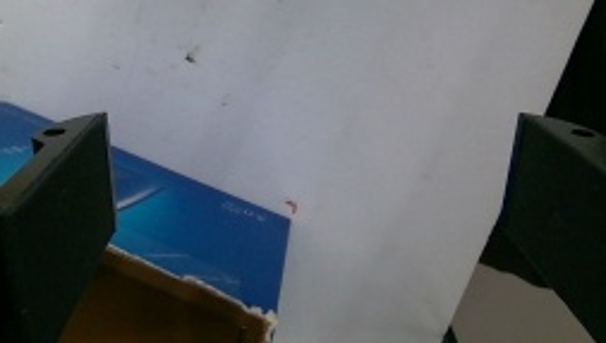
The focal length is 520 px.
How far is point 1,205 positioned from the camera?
6.5 cm

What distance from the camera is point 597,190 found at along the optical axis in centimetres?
8.7

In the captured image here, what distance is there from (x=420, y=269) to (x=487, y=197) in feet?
0.24

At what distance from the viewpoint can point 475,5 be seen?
0.37 meters

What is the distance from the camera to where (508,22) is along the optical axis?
376mm

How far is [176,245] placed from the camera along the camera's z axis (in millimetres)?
270

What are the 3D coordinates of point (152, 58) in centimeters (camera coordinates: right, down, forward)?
(-11.6, -8.6, 38.5)

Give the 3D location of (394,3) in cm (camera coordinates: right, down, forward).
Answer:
(6.5, -12.2, 37.4)

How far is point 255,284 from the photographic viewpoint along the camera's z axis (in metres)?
0.27

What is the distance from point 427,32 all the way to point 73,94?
0.897 feet

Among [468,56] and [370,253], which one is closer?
[468,56]

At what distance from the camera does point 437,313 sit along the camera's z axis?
1.375ft

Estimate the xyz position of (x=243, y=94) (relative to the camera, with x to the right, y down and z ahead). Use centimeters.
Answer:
(-4.6, -5.8, 38.8)

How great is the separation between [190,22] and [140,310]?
0.23 m

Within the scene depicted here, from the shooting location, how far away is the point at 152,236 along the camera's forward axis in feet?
0.88

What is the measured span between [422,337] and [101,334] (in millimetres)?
252

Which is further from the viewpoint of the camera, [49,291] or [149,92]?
[149,92]

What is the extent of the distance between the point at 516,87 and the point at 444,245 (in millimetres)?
128

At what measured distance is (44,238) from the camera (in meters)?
0.07

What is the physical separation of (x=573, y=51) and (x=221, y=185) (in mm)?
279

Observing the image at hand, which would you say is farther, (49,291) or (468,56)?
(468,56)
